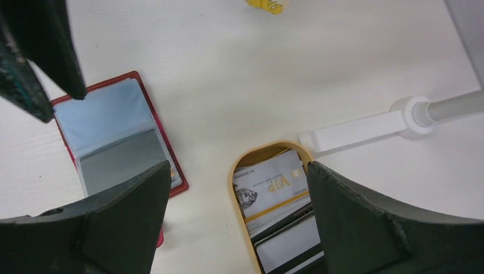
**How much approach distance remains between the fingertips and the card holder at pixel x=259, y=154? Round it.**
Approx. 9 cm.

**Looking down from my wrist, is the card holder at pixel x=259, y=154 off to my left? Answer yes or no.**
No

